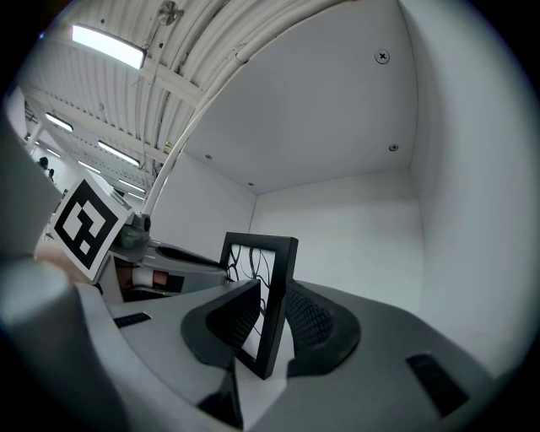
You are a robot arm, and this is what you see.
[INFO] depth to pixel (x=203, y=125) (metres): 0.170
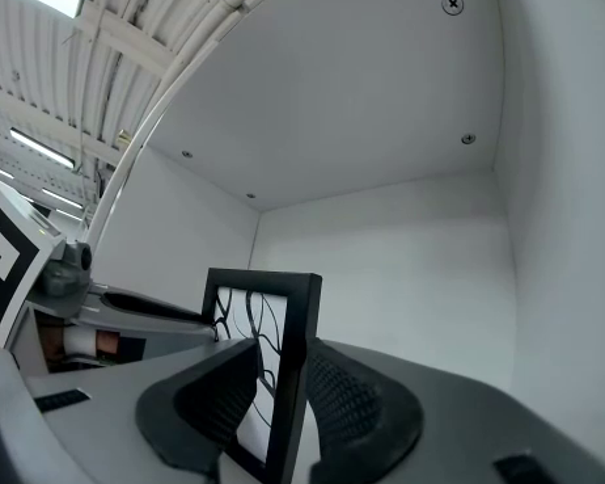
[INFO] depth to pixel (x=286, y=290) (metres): 0.121
